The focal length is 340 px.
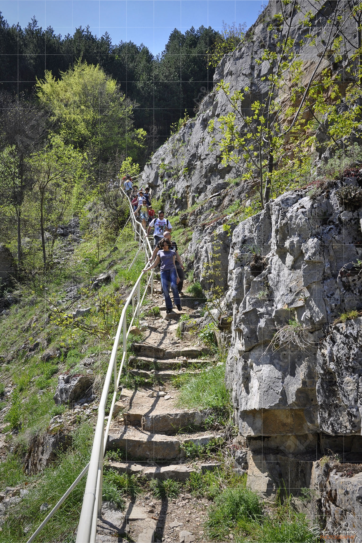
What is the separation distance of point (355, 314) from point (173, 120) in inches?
1352

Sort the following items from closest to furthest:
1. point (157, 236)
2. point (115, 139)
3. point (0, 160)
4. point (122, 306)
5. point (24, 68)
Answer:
1. point (122, 306)
2. point (157, 236)
3. point (0, 160)
4. point (115, 139)
5. point (24, 68)

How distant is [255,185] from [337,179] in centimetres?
622

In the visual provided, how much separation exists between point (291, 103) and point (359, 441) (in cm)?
707

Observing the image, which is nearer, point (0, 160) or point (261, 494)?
point (261, 494)

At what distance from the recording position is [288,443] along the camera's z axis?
404 cm

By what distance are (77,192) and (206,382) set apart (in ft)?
52.9

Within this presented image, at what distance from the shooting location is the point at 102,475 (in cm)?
361

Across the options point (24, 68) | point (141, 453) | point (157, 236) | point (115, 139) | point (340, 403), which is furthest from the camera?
point (24, 68)

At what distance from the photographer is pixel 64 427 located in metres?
5.36

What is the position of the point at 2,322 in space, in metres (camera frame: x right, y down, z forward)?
(-8.02, 2.29, 15.39)

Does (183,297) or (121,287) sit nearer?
(183,297)

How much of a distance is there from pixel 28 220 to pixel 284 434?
709 inches

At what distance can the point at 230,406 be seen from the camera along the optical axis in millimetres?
5004

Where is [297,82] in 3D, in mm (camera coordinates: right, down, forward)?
(2372, -3853, 6980)

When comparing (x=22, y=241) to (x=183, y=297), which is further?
(x=22, y=241)

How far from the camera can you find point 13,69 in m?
33.4

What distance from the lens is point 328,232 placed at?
3959 mm

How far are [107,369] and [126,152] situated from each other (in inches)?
946

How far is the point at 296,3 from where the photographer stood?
21.8ft

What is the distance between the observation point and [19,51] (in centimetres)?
3416

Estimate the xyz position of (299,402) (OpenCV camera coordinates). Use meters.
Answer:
(1.34, 1.47, 3.85)

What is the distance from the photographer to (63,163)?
18.3 meters
